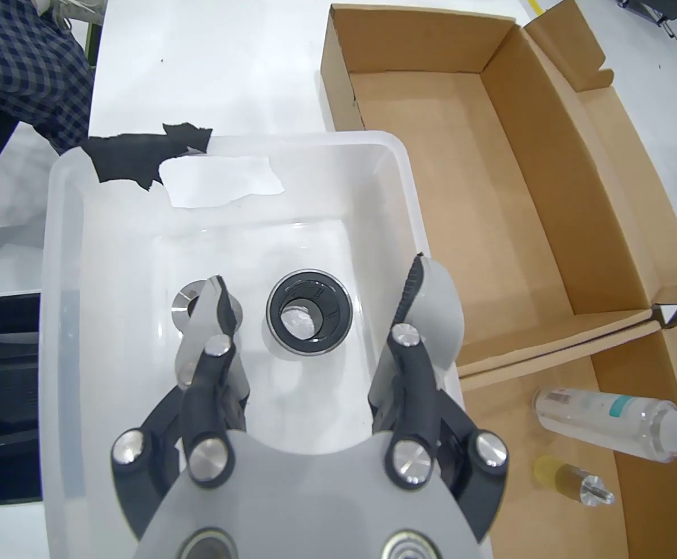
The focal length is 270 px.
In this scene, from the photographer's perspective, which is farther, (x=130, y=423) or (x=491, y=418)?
(x=491, y=418)

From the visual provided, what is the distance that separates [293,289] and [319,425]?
0.395 feet

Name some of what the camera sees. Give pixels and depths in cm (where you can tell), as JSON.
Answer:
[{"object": "clear plastic bin", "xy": [406, 179]}, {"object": "clear bottle", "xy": [604, 420]}, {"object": "black ring bearing", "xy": [279, 321]}, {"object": "white tabletop", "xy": [213, 59], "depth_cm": 26.8}]

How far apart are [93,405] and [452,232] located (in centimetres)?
33.5

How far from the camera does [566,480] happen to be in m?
0.208

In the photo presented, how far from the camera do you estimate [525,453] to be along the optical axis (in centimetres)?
23.8

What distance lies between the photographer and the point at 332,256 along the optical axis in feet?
0.804

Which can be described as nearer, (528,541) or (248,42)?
(528,541)

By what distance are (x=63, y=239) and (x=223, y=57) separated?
0.266 m

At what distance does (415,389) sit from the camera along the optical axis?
7.4cm

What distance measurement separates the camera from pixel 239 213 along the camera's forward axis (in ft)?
0.710

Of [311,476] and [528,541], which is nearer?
[311,476]

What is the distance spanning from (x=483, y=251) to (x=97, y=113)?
15.82 inches

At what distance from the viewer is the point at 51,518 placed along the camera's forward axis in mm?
93

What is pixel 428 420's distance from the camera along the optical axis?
6.8 cm

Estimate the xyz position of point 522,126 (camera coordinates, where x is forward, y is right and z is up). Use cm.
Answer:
(29.4, 20.3, 16.9)

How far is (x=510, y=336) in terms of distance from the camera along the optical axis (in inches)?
9.78

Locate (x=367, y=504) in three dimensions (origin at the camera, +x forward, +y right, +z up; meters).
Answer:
(0.052, 0.005, -0.044)
